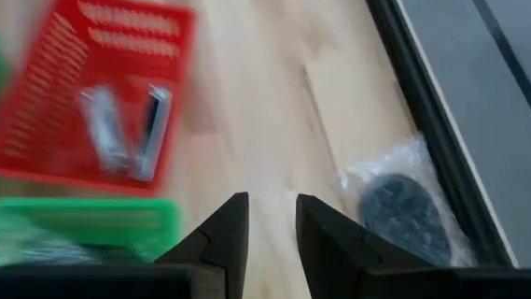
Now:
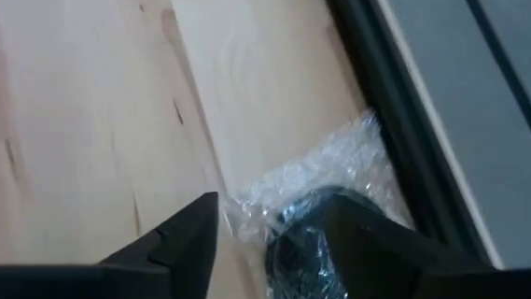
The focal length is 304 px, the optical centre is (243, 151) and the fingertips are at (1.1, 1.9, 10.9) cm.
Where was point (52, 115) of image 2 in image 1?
[246, 120]
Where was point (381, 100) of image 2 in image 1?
[427, 128]
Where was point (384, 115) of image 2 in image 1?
[429, 136]
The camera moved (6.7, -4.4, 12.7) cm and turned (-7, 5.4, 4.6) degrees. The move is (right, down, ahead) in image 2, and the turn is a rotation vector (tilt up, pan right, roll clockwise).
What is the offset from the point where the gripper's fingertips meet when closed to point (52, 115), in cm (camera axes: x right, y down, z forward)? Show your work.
In image 1: (246, 120)
Lens distortion: small
Without the rotation = (246, 120) rotated by (7, -5.4, -4.6) degrees = (213, 83)
Parallax in x = 213 - 52 = 161 px
Pixels from centre = 213 - 243 = -30 px
Depth = (focal length × move right - pixels from centre × move ahead) / parallax = (304 × 6.7 - (-30) × 12.7) / 161 = (2036.8 - (-381)) / 161 = 2417.8 / 161 = 15.0 cm
Right of the camera = (x - centre x) × depth / focal length = (52 - 243) × 15.0 / 304 = -9.4 cm
Down from the camera = (y - centre y) × depth / focal length = (115 - 151) × 15.0 / 304 = -1.8 cm
From the fingertips = (right, down, depth) - fingertips = (-9.4, -1.8, 15.0) - (1.1, 1.9, 10.9) = (-10.5, -3.7, 4.1) cm
Between the fingers? no
